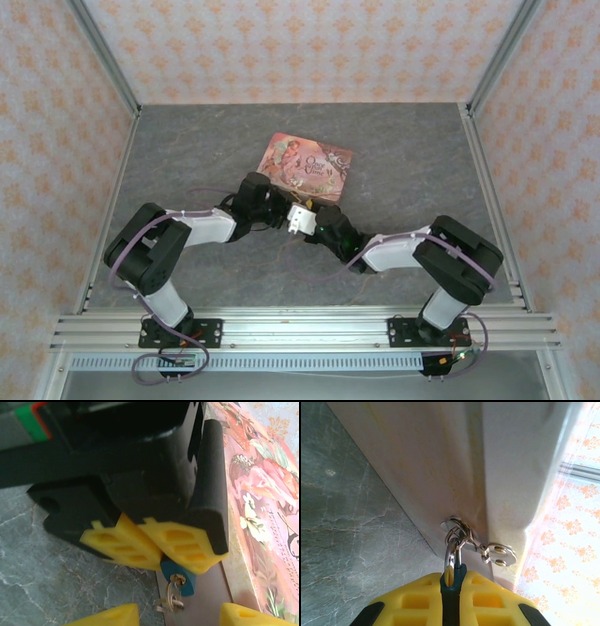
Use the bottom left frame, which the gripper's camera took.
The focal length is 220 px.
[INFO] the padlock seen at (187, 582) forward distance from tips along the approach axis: 0.7 in
